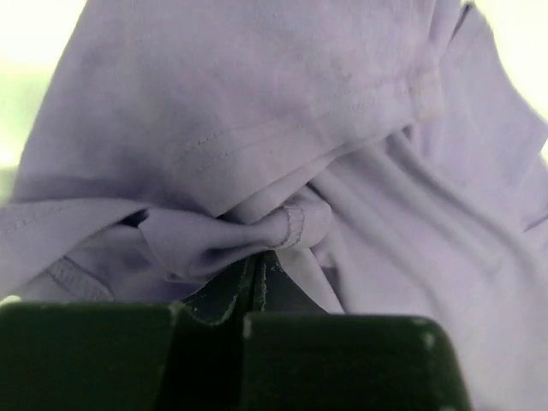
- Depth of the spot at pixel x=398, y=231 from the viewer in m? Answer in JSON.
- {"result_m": 0.184}
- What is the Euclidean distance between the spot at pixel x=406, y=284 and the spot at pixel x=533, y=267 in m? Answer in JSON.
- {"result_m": 0.134}
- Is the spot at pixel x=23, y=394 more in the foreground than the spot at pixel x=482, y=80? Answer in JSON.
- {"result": true}
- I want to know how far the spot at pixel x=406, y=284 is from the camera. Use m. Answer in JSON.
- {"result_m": 0.193}
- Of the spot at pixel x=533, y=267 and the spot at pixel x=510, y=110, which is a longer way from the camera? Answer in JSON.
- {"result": "spot at pixel x=533, y=267"}
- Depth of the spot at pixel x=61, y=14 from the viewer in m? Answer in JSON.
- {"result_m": 0.100}
